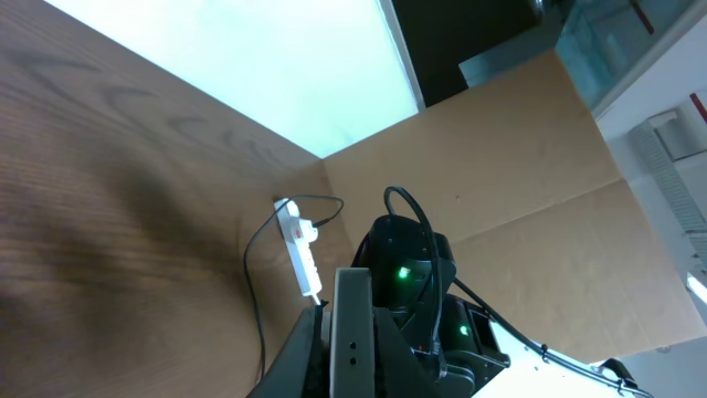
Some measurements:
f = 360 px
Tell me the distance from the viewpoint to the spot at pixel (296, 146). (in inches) 41.5 in.
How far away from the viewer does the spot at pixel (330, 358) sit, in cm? 7.3 cm.
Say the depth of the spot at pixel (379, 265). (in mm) 251 mm.
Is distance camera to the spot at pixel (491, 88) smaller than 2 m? Yes.
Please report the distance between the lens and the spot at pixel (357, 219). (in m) 1.165 m.
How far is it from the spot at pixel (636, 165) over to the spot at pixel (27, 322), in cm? 376.0 cm.
